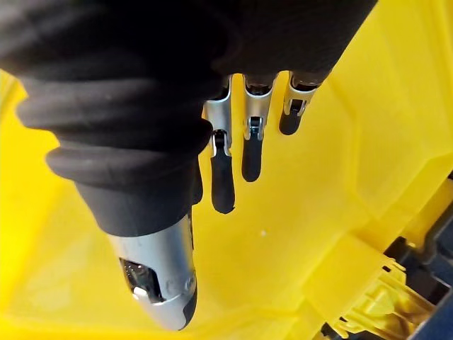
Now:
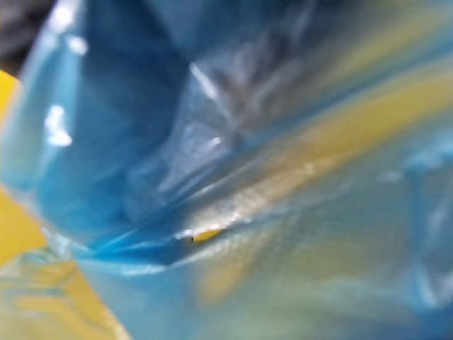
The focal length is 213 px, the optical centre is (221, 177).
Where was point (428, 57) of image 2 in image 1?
out of view
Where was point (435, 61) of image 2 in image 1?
out of view
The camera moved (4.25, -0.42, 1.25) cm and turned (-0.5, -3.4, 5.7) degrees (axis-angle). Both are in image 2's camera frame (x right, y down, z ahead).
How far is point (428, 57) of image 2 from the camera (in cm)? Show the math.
In image 1: out of view, so can't triangulate
Depth ≈ 7.6 cm
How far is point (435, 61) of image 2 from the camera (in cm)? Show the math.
In image 1: out of view, so can't triangulate
Depth ≈ 7.6 cm
